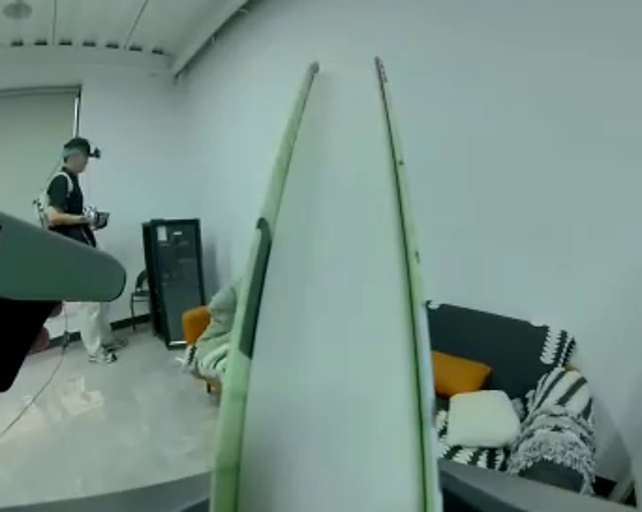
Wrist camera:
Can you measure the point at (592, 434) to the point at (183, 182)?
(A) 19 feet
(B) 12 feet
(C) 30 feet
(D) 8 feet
B
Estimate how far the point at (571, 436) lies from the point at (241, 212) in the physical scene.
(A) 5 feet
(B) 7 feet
B
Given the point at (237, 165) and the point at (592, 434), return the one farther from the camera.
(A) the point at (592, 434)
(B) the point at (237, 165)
B
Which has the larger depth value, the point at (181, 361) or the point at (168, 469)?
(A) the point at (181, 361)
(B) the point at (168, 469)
A
